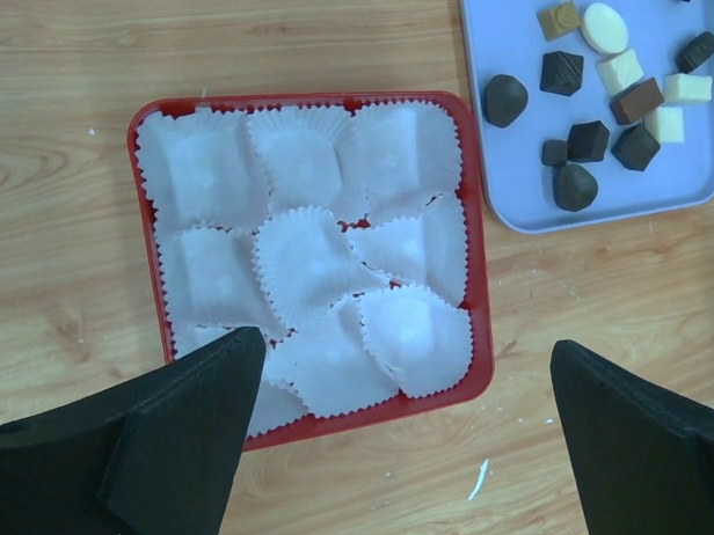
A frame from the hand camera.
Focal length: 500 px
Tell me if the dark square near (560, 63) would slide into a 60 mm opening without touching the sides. yes
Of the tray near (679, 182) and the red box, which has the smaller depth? the red box
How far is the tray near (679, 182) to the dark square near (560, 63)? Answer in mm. 148 mm
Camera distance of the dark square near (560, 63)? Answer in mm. 349 mm
